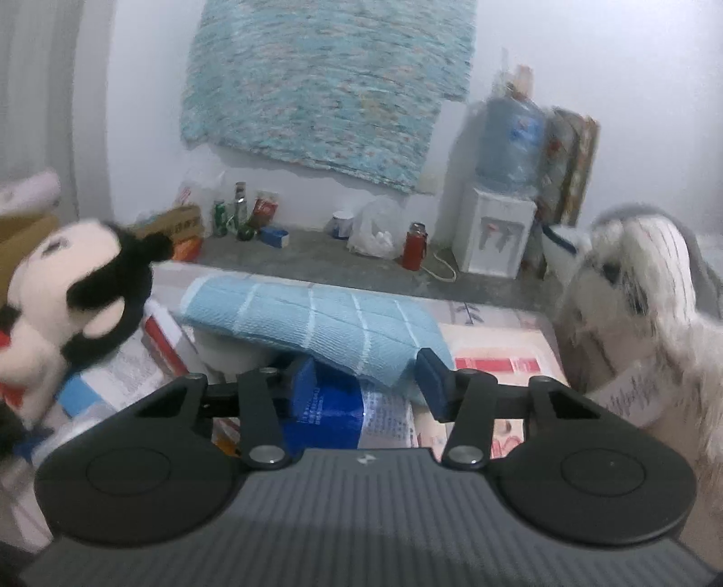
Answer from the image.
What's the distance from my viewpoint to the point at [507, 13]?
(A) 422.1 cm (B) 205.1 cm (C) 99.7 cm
C
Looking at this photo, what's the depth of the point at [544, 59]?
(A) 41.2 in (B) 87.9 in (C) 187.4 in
A
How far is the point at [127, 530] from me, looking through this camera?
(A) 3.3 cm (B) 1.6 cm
A
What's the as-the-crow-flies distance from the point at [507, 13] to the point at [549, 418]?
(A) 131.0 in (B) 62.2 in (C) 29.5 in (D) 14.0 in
B
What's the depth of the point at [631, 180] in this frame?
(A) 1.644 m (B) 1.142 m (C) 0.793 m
B
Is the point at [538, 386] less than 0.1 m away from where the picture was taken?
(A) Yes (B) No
A
